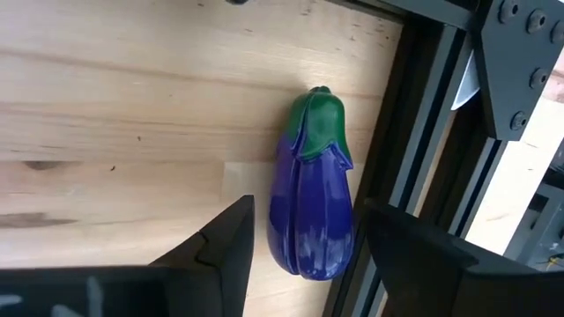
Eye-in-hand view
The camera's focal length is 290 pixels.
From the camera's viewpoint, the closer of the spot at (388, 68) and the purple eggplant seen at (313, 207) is the purple eggplant seen at (313, 207).
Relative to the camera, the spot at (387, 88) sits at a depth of 5.6 inches.
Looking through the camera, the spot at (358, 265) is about 6.4 inches away.
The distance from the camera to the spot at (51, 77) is 3.4 inches.
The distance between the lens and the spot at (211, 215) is 5.0 inches.
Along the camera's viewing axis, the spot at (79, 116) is 3.6 inches out.
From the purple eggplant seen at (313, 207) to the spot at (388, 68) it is 3.2 inches.
